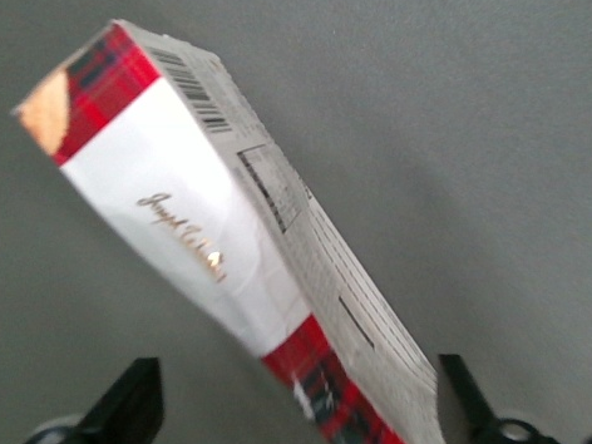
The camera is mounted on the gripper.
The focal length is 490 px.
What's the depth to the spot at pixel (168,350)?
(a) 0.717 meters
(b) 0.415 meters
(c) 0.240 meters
c
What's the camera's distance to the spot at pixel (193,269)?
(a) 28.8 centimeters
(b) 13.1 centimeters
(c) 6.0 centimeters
b
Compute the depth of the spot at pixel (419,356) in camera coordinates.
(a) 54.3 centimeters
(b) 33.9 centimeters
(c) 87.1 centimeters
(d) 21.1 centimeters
d
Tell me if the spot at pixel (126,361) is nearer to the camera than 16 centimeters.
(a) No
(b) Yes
a
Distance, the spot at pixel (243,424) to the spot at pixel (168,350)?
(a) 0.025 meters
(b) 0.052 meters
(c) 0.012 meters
b
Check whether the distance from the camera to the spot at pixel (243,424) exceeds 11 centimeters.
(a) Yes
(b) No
a
